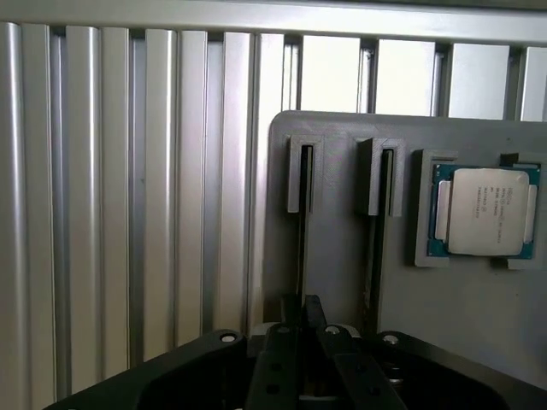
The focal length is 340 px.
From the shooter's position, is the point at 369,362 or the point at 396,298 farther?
the point at 396,298

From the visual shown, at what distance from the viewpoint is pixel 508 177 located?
15.7 cm

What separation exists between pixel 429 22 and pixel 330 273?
0.141 m

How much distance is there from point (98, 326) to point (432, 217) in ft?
0.603

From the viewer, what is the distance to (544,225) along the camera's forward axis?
163mm

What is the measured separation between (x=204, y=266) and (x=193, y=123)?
7.7 centimetres

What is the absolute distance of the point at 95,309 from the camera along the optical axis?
7.16 inches

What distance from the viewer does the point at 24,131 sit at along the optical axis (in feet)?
0.577

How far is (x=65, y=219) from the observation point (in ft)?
0.592

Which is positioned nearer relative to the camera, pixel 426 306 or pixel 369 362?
pixel 369 362

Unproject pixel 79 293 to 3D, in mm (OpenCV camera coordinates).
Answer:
(-105, 46, 181)

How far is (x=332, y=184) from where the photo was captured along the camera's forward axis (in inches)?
6.70

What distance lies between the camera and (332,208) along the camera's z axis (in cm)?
17.1

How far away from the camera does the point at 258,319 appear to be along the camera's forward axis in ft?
0.594

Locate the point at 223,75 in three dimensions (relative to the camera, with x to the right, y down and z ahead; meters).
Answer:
(-0.026, -0.070, 0.175)

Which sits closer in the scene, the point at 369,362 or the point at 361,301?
the point at 369,362

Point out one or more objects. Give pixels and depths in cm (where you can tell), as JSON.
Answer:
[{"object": "grey holder", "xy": [461, 316], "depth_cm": 17.7}, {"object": "processor chip", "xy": [484, 209], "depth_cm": 15.8}, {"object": "ram", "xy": [302, 243]}]

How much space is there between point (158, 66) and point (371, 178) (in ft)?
0.403
